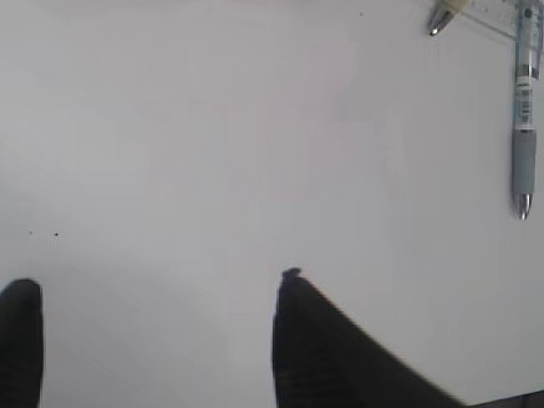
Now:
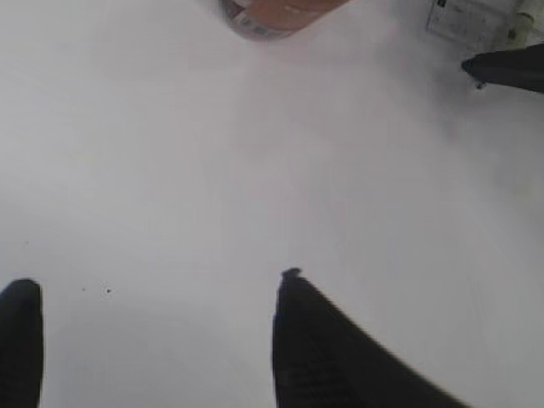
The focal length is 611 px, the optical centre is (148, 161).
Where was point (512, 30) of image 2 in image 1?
out of view
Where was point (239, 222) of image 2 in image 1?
[190, 165]
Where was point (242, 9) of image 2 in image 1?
out of view
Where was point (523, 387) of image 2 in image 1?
[460, 325]
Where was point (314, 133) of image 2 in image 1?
[267, 76]
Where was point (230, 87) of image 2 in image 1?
[184, 27]
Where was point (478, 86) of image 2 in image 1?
[431, 33]
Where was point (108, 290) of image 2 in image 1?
[57, 232]
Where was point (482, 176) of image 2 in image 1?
[430, 121]
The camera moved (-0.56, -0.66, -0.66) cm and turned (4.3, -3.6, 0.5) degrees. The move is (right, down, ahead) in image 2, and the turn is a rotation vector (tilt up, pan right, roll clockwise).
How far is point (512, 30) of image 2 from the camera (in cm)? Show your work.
Match in image 1: out of view, so can't triangulate
Depth ≈ 36.8 cm
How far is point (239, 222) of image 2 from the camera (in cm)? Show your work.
Match in image 1: (190, 165)
Lens distortion: small
Corrected for the turn = (190, 165) rotated by (-4.3, 3.6, -0.5) degrees = (229, 211)
Disparity in y = 211 − 222 = -11 px
Pixels from centre = 211 − 161 = 50 px
Depth = (focal length × move down − pixels from centre × move ahead) / disparity = (611 × (-0.66) − 50 × (-0.66)) / (-11) = (-403.26 − (-33)) / (-11) = -370.26 / (-11) = 33.7 cm
